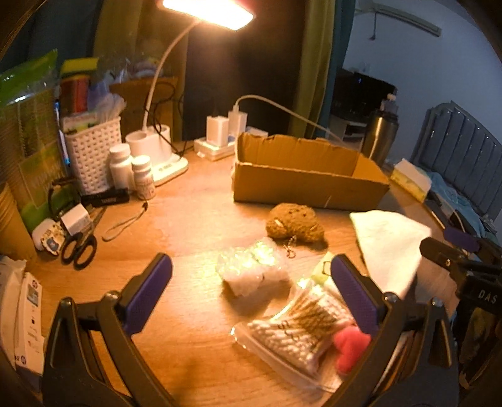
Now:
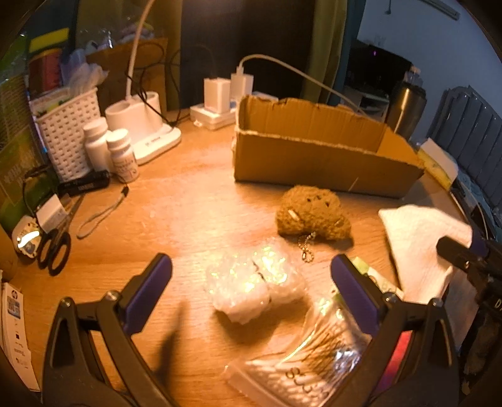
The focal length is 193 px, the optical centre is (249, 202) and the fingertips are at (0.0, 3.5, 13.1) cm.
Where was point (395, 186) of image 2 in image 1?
[365, 201]
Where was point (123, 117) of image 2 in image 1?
[141, 145]
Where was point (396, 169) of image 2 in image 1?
[362, 187]
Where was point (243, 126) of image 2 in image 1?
[240, 158]
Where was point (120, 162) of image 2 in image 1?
[141, 182]
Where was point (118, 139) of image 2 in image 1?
[143, 163]
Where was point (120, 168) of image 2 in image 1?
[142, 187]
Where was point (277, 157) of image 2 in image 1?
[265, 182]
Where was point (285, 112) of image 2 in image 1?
[273, 146]
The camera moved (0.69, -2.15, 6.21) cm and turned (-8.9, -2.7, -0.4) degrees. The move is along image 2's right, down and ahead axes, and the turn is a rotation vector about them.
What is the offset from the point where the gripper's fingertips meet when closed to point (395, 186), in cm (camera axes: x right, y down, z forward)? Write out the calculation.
In image 1: (365, 201)
Lens distortion: too large to triangulate
Depth by eye ≈ 21.0 cm
Right of the camera ≈ 20.1 cm
Down from the camera ≈ -2.2 cm
Offset = (right, down, depth) - fingertips = (20.1, -2.2, 21.0) - (0.0, 3.5, 13.1) = (20.1, -5.7, 7.9) cm
Between the fingers? no
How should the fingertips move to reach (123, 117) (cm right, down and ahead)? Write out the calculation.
In image 1: (141, 145)
Lens distortion: too large to triangulate
Depth by eye ≈ 20.4 cm
Right of the camera ≈ -17.4 cm
Down from the camera ≈ -11.7 cm
Offset = (right, down, depth) - fingertips = (-17.4, -11.7, 20.4) - (0.0, 3.5, 13.1) = (-17.4, -15.2, 7.3) cm
Between the fingers? no
